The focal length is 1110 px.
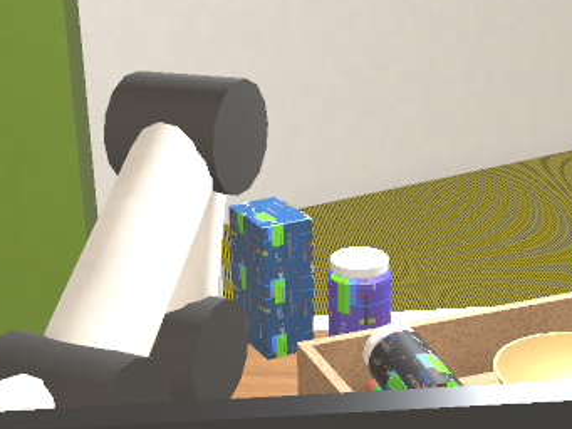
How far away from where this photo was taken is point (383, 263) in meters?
1.273

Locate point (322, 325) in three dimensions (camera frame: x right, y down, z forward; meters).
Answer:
(0.045, 0.136, 1.363)

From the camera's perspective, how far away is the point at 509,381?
3.796ft

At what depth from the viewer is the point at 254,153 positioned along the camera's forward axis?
90.0 cm

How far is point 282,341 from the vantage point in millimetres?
1280

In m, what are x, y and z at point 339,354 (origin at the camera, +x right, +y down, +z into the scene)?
(0.055, 0.145, 1.159)

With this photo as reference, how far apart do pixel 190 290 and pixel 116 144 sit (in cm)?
12.9

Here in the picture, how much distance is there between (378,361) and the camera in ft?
3.506

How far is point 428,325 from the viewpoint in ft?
3.894

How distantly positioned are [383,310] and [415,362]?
0.251 metres

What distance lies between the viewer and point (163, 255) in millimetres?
776

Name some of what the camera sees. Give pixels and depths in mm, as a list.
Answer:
- box (274,273): 1249 mm
- jar (358,290): 1266 mm

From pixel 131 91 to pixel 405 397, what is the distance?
418 millimetres

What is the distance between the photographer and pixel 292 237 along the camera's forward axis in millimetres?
1246
